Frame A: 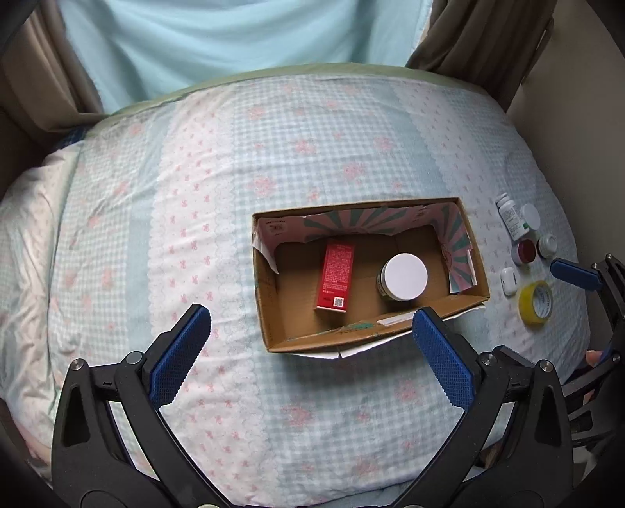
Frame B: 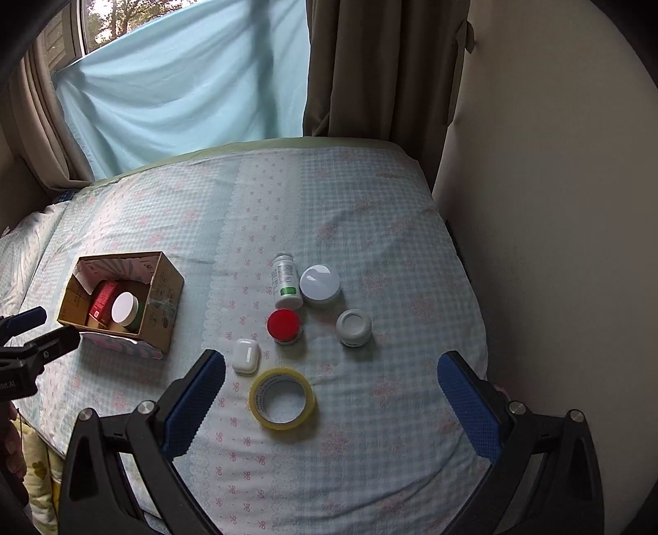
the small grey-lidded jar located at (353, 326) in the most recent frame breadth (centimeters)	5.3
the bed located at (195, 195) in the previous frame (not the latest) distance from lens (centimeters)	41.2
